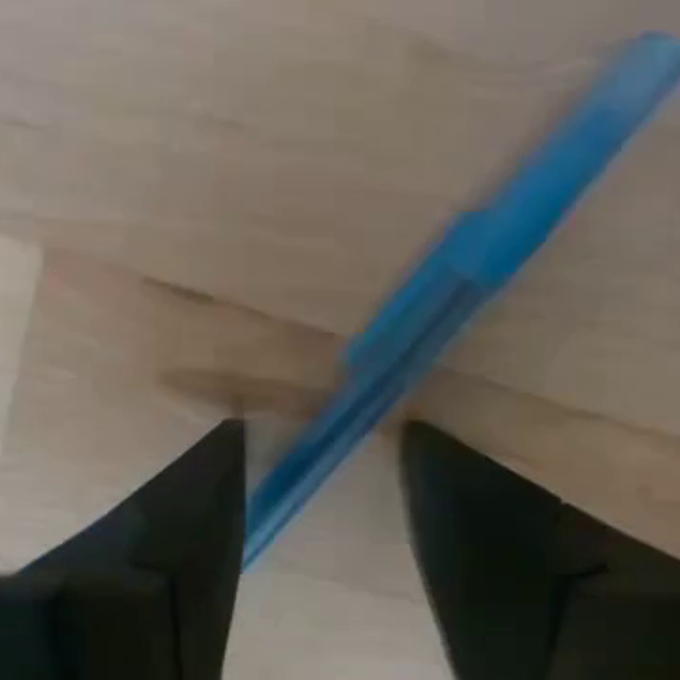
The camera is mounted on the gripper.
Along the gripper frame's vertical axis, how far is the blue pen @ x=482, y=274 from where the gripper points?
3.1 cm up
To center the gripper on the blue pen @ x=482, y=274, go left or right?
Right
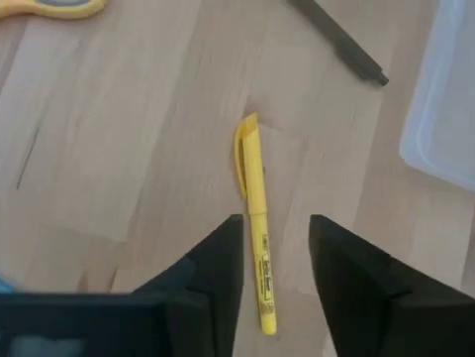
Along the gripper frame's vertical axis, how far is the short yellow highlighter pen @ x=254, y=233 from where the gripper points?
4.8 cm down
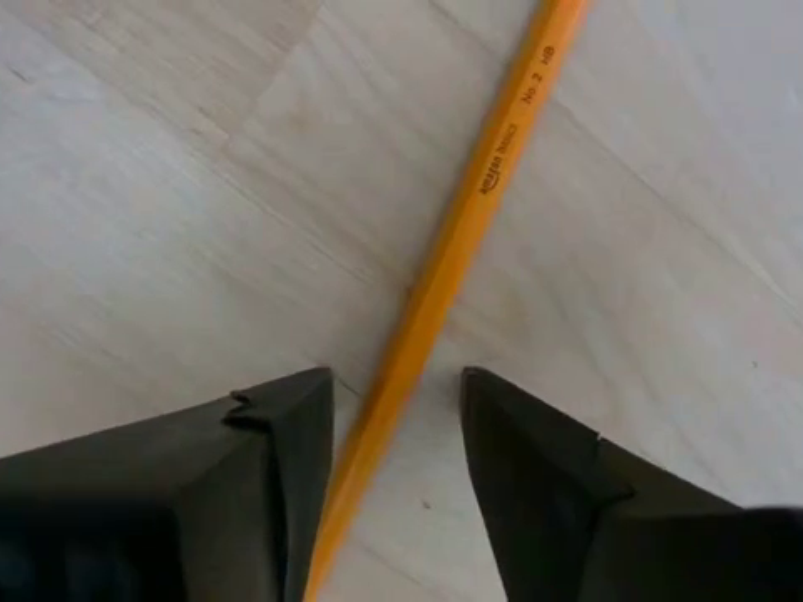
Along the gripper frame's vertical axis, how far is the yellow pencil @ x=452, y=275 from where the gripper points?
2.7 cm up
